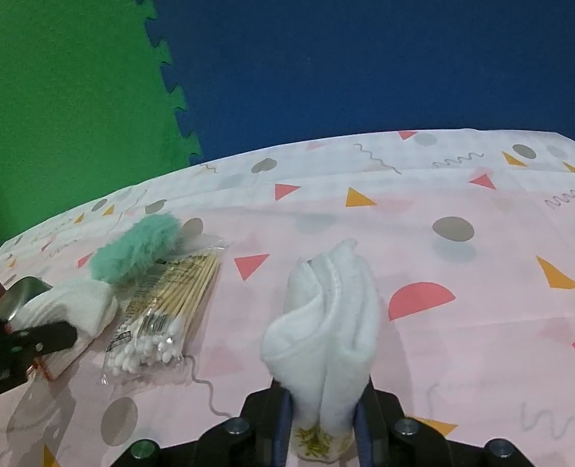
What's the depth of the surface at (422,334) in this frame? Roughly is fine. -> 14 centimetres
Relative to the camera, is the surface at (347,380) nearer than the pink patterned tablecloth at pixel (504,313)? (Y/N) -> Y
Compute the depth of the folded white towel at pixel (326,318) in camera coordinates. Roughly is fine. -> 10 centimetres
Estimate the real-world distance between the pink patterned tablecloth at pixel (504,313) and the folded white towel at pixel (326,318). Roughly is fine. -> 11 centimetres
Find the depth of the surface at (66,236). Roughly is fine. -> 39 centimetres
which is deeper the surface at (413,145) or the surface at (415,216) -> the surface at (413,145)
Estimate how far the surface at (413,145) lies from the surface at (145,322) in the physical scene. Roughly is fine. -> 32 centimetres
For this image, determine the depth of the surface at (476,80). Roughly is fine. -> 31 centimetres
